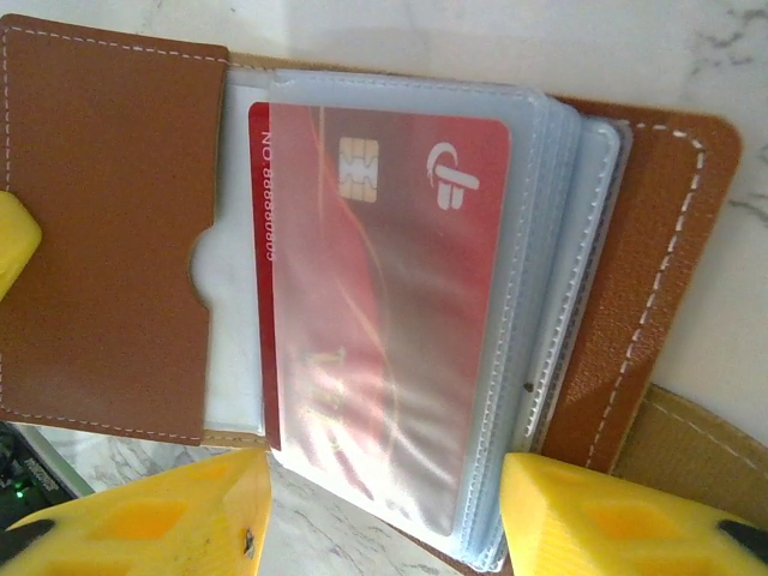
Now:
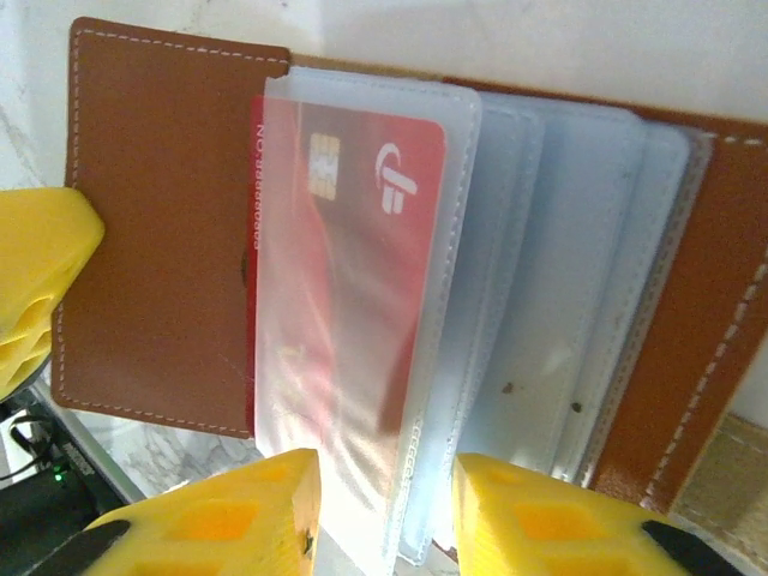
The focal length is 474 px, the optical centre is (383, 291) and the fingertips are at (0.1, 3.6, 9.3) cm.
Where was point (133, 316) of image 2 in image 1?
[86, 322]
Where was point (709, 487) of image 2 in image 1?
[637, 455]
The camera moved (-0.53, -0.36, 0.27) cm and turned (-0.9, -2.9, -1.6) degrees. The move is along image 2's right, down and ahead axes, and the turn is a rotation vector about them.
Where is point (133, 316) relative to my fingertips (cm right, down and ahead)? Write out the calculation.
Same point in image 1: (86, 322)
Lens distortion: small
With the camera's turn undone = (86, 322) rotated by (0.9, 2.9, 1.6) degrees = (118, 306)
Parallax in x = 118 − 133 = -15 px
Pixels from centre = 118 − 383 = -265 px
Depth = (focal length × move right − pixels from centre × move ahead) ÷ parallax = (474 × (-0.53) − (-265) × 0.27) ÷ (-15) = (-251.22 − (-71.55)) ÷ (-15) = -179.67 ÷ (-15) = 12.0 cm
Right of the camera = (x − centre x) × depth ÷ focal length = (133 − 383) × 12.0 ÷ 474 = -6.3 cm
Down from the camera = (y − centre y) × depth ÷ focal length = (316 − 291) × 12.0 ÷ 474 = 0.6 cm
From the fingertips = (right, down, depth) − fingertips = (-6.3, 0.6, 12.0) − (0.1, 3.6, 9.3) = (-6.4, -3.0, 2.7) cm
Between the fingers? no
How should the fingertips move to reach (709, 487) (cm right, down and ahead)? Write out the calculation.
Same point in image 1: (637, 455)
Lens distortion: small
With the camera's turn undone = (637, 455) rotated by (0.9, 2.9, 1.6) degrees = (662, 459)
Parallax in x = 662 − 709 = -47 px
Pixels from centre = 662 − 383 = 279 px
Depth = (focal length × move right − pixels from centre × move ahead) ÷ parallax = (474 × (-0.53) − 279 × 0.27) ÷ (-47) = (-251.22 − 75.33) ÷ (-47) = -326.55 ÷ (-47) = 6.9 cm
Right of the camera = (x − centre x) × depth ÷ focal length = (709 − 383) × 6.9 ÷ 474 = 4.7 cm
Down from the camera = (y − centre y) × depth ÷ focal length = (487 − 291) × 6.9 ÷ 474 = 2.9 cm
From the fingertips = (right, down, depth) − fingertips = (4.7, 2.9, 6.9) − (0.1, 3.6, 9.3) = (4.6, -0.7, -2.4) cm
Between the fingers? maybe
